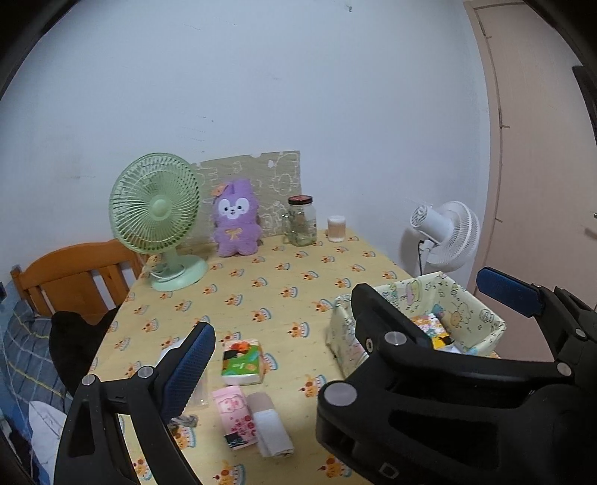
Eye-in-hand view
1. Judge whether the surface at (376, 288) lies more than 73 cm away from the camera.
Nope
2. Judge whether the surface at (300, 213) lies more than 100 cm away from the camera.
Nope
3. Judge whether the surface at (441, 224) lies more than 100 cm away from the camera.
Nope
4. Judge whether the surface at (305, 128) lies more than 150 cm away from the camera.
Nope
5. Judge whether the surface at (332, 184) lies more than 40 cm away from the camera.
Yep
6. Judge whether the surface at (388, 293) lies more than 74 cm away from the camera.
Nope
